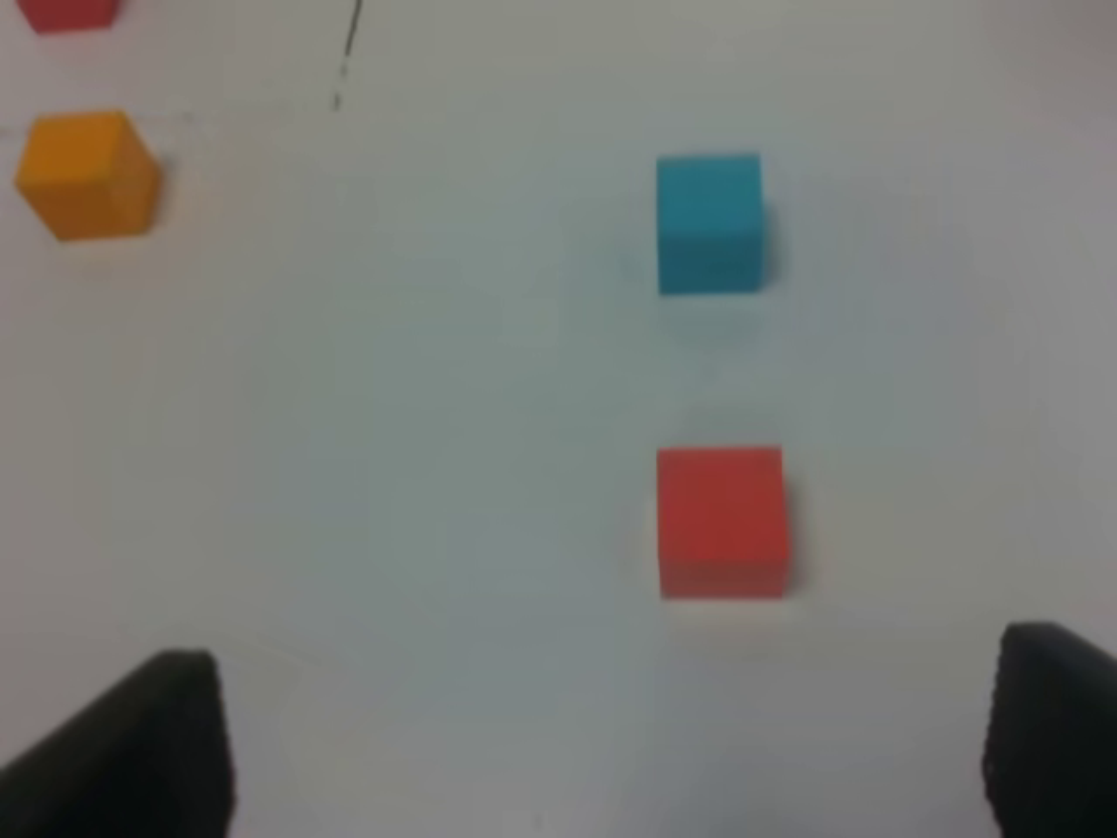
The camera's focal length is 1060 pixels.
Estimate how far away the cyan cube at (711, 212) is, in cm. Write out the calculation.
True span ~ 5.2 cm
Edges: (711, 156), (711, 292)
Apparent span = 292 - 156 = 136 px
Distance = focal length * true span / apparent span = 1060 * 5.2 / 136 = 40.5 cm
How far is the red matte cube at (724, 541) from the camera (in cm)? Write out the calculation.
True span ~ 4.8 cm
Edges: (724, 449), (724, 597)
Apparent span = 597 - 449 = 148 px
Distance = focal length * true span / apparent span = 1060 * 4.8 / 148 = 34.4 cm
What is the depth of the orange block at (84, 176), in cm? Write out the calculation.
True span ~ 5.9 cm
Edges: (16, 181), (159, 171)
Apparent span = sqrt((159 - 16)**2 + (181 - 171)**2) = 143 px
Distance = focal length * true span / apparent span = 1060 * 5.9 / 143 = 43.7 cm
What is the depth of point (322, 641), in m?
0.356
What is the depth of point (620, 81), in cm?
49.4
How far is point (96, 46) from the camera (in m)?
0.536
